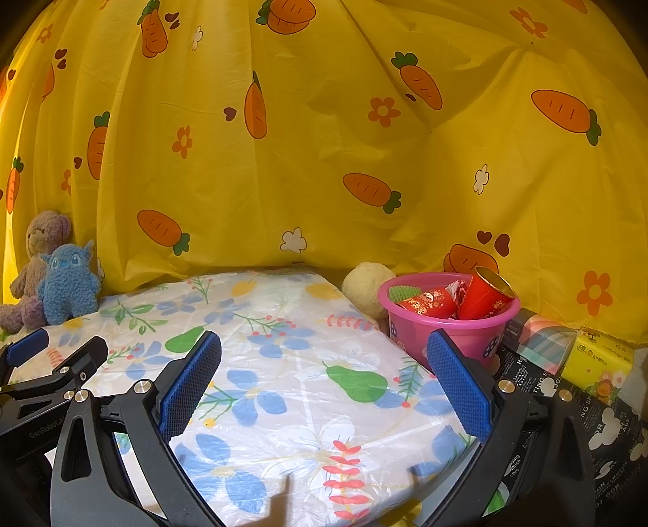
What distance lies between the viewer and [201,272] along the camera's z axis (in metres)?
0.601

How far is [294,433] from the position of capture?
0.705ft

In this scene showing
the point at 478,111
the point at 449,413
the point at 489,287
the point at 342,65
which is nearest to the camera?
the point at 449,413

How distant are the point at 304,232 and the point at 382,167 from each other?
27.5 centimetres

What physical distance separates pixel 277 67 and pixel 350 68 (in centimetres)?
18.2

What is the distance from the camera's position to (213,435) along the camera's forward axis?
201mm

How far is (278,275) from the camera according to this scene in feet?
1.956

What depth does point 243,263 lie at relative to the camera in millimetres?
598

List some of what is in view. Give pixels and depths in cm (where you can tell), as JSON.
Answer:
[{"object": "red paper cup", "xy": [486, 298], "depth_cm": 30.7}, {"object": "red wrapper", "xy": [429, 303], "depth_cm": 33.2}, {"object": "cream fuzzy ball", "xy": [367, 290], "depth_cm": 55.4}, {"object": "pink bucket", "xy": [454, 324], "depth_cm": 26.1}, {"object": "striped box", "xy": [543, 341]}, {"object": "carrot-print curtain", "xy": [324, 142], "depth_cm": 59.2}]

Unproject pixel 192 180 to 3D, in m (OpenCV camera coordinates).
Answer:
(-0.304, -0.200, 0.507)

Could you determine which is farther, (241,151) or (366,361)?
(241,151)

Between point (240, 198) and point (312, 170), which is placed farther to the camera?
point (312, 170)

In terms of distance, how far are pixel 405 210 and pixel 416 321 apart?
1.494 ft

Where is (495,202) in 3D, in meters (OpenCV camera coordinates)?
(0.372, -0.135, 0.431)

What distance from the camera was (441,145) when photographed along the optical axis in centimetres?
56.0

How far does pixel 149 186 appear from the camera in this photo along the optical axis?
50.1 centimetres

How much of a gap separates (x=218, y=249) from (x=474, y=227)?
60.7cm

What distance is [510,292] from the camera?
11.73 inches
